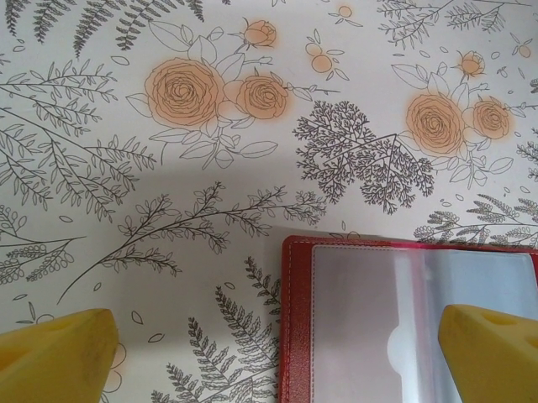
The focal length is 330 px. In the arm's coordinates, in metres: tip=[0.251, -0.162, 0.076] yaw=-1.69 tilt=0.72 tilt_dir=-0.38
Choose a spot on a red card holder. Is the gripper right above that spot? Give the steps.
Red card holder: at (296, 337)
Going straight down, the gripper lands at: (247, 307)
Gap right in the image ~ 0.022 m
Gap up in the image ~ -0.015 m
Image right, in the arm's axes = (cos(yaw), sin(yaw)) = (cos(-1.69), sin(-1.69)) = (-0.119, -0.993)
Image up, in the arm's axes = (-sin(yaw), cos(yaw)) = (0.993, -0.119)
Move = gap right * image right + gap up * image up = 0.022 * (-0.119, -0.993) + (-0.015) * (0.993, -0.119) = (-0.018, -0.020) m
Goal = tip + move = (0.251, -0.162) + (-0.018, -0.020) = (0.233, -0.182) m
Distance to move = sqrt((-0.018)**2 + (-0.020)**2) = 0.027 m
Lined up (within 0.02 m)? 0.027 >= 0.02, so no
